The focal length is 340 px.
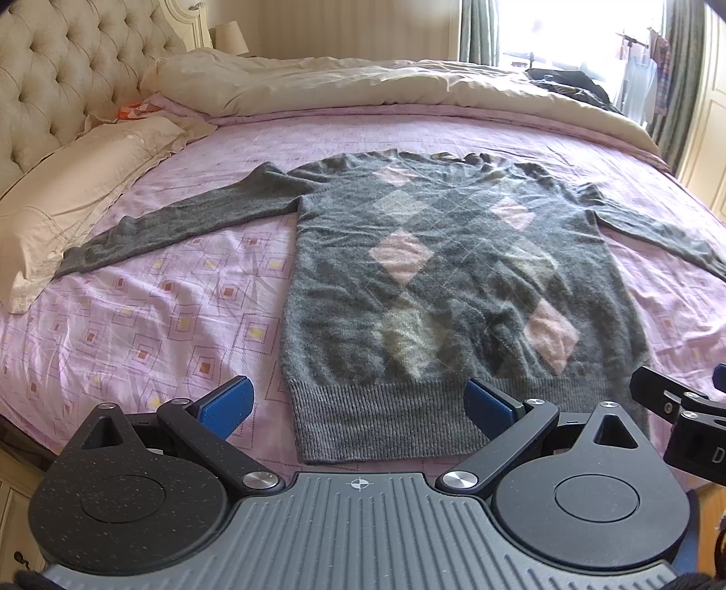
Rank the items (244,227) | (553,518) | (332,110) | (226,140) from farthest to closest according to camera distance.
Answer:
(332,110)
(226,140)
(244,227)
(553,518)

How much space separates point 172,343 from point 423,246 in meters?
0.27

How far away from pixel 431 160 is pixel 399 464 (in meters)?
0.48

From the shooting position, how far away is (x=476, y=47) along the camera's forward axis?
182.7 cm

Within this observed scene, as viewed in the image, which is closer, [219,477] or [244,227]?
[219,477]

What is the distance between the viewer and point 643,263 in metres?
0.33

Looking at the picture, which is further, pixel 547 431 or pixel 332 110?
pixel 332 110

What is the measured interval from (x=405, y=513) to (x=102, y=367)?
333 mm

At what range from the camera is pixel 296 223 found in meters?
0.39

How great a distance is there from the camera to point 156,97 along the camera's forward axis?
749mm

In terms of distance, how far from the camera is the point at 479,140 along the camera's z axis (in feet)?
2.06

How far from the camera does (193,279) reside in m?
0.33

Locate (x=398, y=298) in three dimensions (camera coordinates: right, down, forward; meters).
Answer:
(0.036, -0.004, 0.304)

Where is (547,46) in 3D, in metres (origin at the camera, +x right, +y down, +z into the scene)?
(1.359, -1.850, 1.599)

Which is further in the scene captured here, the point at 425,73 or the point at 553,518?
the point at 425,73

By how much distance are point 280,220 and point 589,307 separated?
0.37m

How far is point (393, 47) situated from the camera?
179.5 cm

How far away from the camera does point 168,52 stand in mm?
980

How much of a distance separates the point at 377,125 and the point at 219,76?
1.835ft

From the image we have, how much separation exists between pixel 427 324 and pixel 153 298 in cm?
27.8

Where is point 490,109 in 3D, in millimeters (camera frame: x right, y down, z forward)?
(365, -536, 771)

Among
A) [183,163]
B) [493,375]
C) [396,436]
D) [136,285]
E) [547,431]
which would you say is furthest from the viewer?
[183,163]

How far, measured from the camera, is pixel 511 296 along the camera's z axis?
30.4cm
